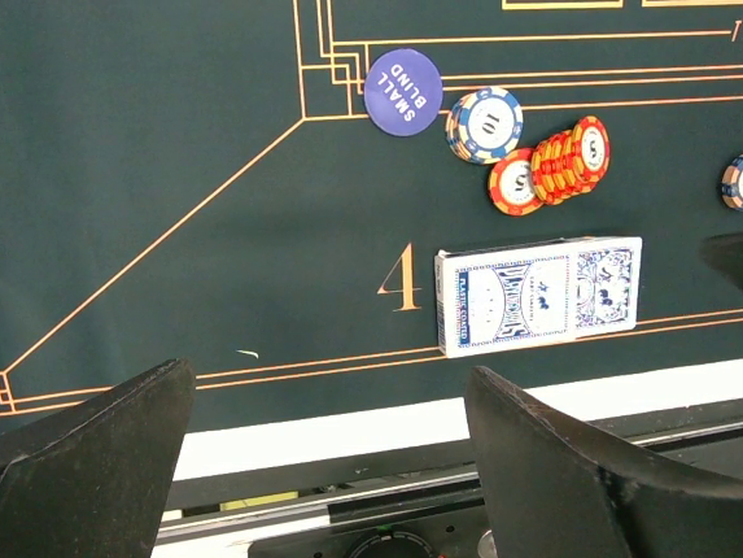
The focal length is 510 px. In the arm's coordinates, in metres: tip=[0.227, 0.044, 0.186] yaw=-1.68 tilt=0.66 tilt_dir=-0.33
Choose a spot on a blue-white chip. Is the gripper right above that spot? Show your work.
Blue-white chip: pixel (485, 123)
Going straight down, the gripper lands at: (291, 275)
Error right in the image: about 0.114 m
Error up in the image: about 0.091 m
Image right, in the arm's axes = (cos(yaw), sin(yaw)) = (cos(-1.68), sin(-1.68)) = (-0.109, -0.994)
Image up, in the arm's axes = (-sin(yaw), cos(yaw)) = (0.994, -0.109)
Move = error right * image right + error up * image up = 0.114 * (-0.109, -0.994) + 0.091 * (0.994, -0.109) = (0.078, -0.123) m
Goal = tip + move = (0.227, 0.044) + (0.078, -0.123) = (0.305, -0.079) m
Distance to move = sqrt(0.078^2 + (-0.123)^2) = 0.146 m
Lined up (within 0.02 m)? 0.146 >= 0.02, so no
